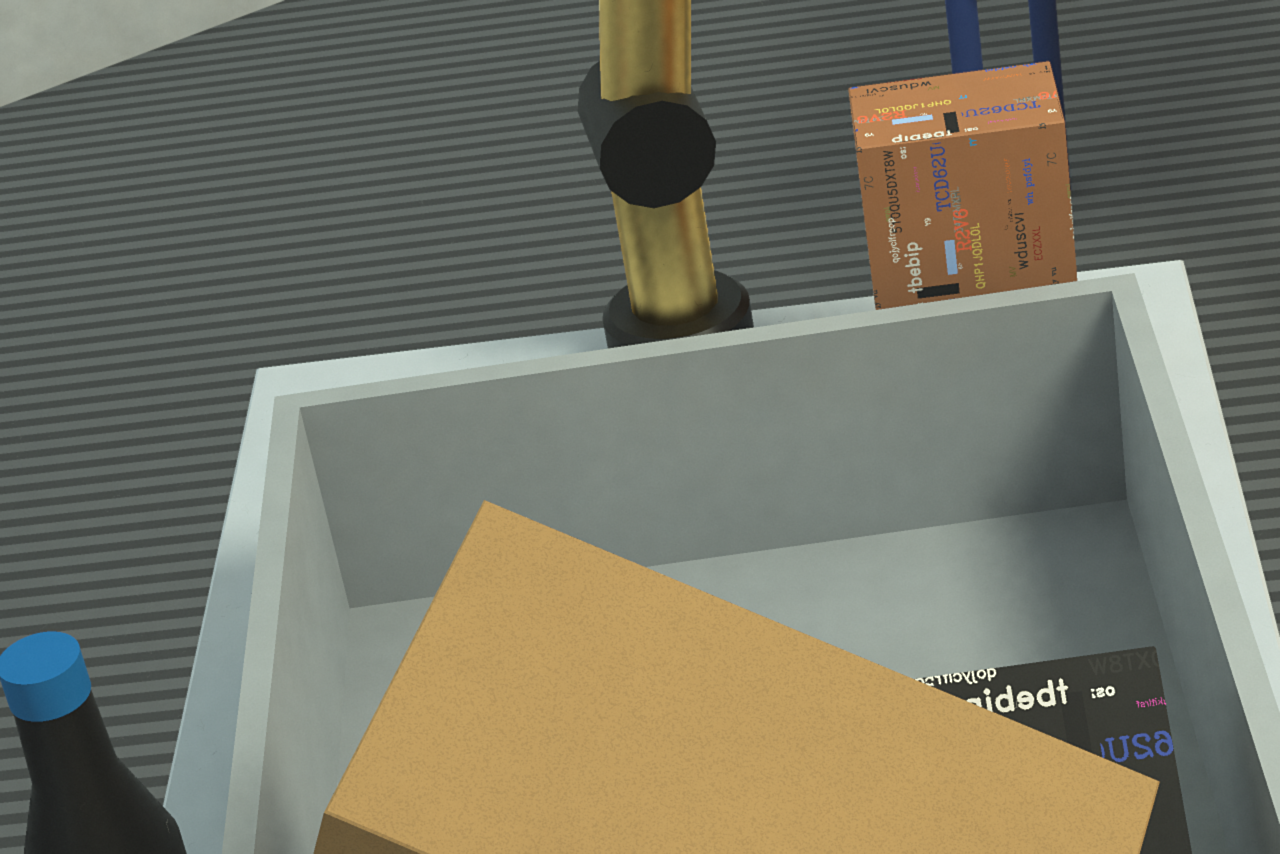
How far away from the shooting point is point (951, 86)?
1.482 m

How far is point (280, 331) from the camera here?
10.756 feet

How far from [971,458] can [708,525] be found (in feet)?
0.421

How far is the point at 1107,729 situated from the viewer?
3.755 feet

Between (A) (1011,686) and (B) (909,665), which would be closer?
(A) (1011,686)

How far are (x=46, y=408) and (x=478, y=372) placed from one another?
1869 mm

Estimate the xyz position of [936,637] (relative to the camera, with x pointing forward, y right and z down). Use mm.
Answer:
(1407, 134, 95)

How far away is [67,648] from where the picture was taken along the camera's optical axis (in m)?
1.106

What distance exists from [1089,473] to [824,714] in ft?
1.402

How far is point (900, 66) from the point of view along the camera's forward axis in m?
3.568

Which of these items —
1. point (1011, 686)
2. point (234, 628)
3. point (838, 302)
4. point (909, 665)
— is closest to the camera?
point (1011, 686)

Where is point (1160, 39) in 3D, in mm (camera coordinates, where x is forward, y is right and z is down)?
(3530, 592, -441)

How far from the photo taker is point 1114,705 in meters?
1.147

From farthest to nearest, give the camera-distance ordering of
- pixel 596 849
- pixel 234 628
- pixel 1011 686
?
1. pixel 234 628
2. pixel 1011 686
3. pixel 596 849

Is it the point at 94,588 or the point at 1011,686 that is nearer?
the point at 1011,686

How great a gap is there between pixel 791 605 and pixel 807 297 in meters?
1.754

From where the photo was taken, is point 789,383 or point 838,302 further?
point 838,302

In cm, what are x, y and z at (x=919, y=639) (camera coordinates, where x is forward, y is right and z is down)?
(140.8, 12.7, 9.6)

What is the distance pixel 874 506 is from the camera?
1470mm

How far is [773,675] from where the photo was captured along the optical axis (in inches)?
42.38

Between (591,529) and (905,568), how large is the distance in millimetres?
149

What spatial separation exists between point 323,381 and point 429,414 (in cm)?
25.2

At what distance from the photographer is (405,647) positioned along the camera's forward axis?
1.459 meters
